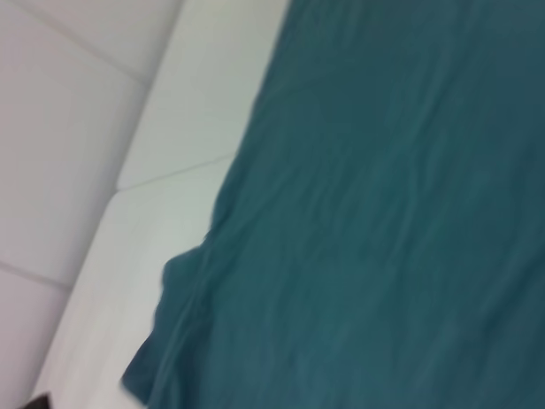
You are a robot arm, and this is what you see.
ok so point column 337, row 274 and point column 7, row 189, which one is further away from the camera in this shot Answer: Point column 7, row 189.
Can you tell how far point column 180, row 284 is from the camera? Answer: About 59.4 centimetres.
Distance from point column 497, row 18 to point column 180, row 284? Answer: About 40.2 centimetres.
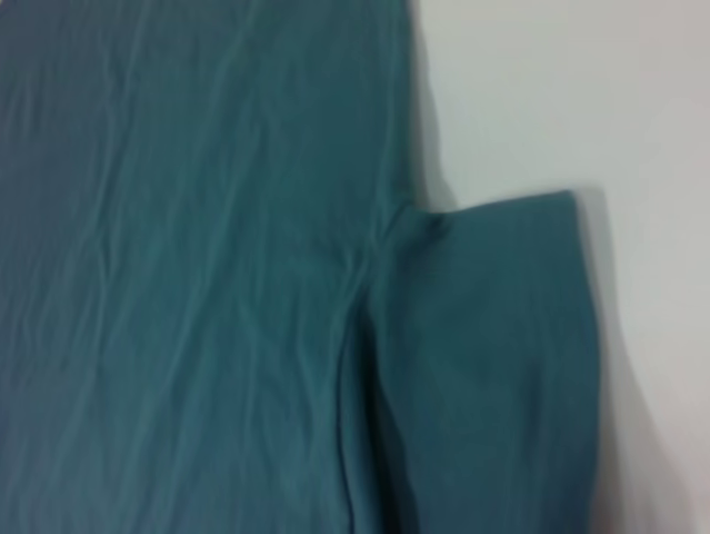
ok so point column 347, row 201 and point column 631, row 189, which one is further away from the camera in this shot Answer: Point column 347, row 201.
Can you tell how far point column 482, row 315 is from the camera? Answer: About 26.7 centimetres.
Distance from point column 688, row 337 to point column 631, row 189? Answer: About 5.7 centimetres.
